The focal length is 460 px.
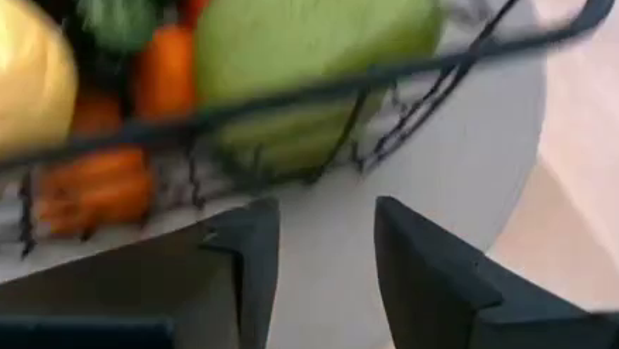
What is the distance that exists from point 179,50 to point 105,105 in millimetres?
31

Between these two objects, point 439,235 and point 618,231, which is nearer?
point 439,235

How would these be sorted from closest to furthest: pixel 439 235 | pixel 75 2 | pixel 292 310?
pixel 439 235, pixel 75 2, pixel 292 310

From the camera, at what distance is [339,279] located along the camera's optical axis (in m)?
0.184

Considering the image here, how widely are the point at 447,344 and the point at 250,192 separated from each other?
0.414 feet

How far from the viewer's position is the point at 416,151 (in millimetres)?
205

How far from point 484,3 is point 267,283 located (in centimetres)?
22.1

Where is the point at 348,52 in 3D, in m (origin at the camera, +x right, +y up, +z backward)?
(0.012, 0.037, -0.140)

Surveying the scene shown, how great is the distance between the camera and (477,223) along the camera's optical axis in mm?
193

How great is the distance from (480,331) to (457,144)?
0.521 feet

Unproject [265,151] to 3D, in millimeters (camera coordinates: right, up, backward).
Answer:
(-15, 8, -153)

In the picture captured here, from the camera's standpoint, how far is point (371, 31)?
140mm

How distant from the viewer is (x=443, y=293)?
0.067 meters

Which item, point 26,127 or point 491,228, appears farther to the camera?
point 491,228

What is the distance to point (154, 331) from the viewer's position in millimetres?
33

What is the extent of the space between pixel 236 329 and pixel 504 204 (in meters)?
0.163

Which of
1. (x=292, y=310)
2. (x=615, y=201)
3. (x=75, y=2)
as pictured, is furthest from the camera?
(x=615, y=201)

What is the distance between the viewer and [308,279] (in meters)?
0.183

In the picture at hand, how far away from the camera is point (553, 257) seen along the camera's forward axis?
0.659 feet

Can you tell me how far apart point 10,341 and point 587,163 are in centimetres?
24.1

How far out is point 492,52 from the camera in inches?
3.84

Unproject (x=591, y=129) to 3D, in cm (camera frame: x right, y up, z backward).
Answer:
(13.5, 2.2, -22.8)

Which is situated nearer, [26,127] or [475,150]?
[26,127]
